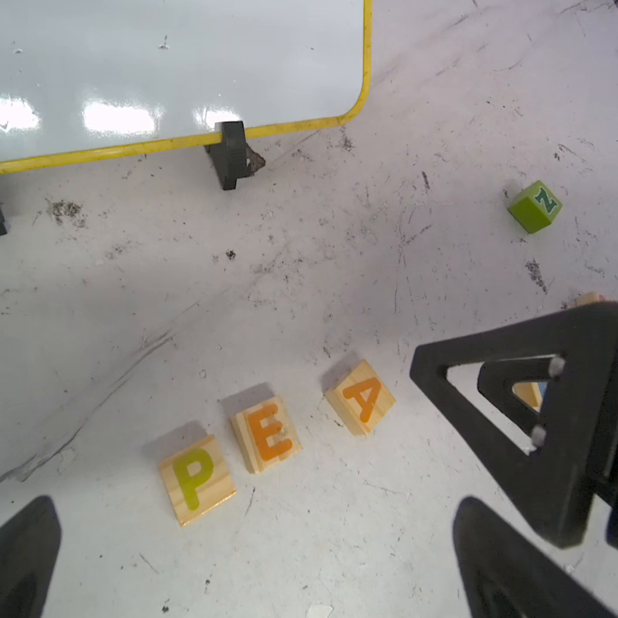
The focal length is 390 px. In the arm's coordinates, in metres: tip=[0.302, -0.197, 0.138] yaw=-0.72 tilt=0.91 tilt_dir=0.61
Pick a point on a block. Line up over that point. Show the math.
Block: at (360, 396)
Going straight down, the gripper lands at: (198, 500)
Gap right in the image ~ 0.092 m
Gap up in the image ~ 0.050 m
Image right, in the arm's axes = (cos(yaw), sin(yaw)) = (cos(-0.72), sin(-0.72)) = (0.752, -0.659)
Image up, in the arm's axes = (-sin(yaw), cos(yaw)) = (0.659, 0.752)
Move = gap right * image right + gap up * image up = 0.092 * (0.752, -0.659) + 0.050 * (0.659, 0.752) = (0.102, -0.023) m
Target = tip + move = (0.302, -0.197) + (0.102, -0.023) = (0.404, -0.220) m
Distance to move = sqrt(0.102**2 + (-0.023)**2) = 0.105 m
Lined up to begin with (within 0.02 m)? 0.105 >= 0.02, so no
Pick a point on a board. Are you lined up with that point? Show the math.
Board: at (13, 43)
Going straight down, the gripper lands at: (198, 500)
Gap right in the image ~ -0.107 m
Gap up in the image ~ 0.188 m
Image right, in the arm's axes = (cos(yaw), sin(yaw)) = (cos(-0.72), sin(-0.72)) = (0.752, -0.659)
Image up, in the arm's axes = (-sin(yaw), cos(yaw)) = (0.659, 0.752)
Move = gap right * image right + gap up * image up = -0.107 * (0.752, -0.659) + 0.188 * (0.659, 0.752) = (0.043, 0.212) m
Target = tip + move = (0.302, -0.197) + (0.043, 0.212) = (0.345, 0.015) m
Distance to move = sqrt(0.043**2 + 0.212**2) = 0.216 m
Lined up (within 0.02 m)? 0.216 >= 0.02, so no
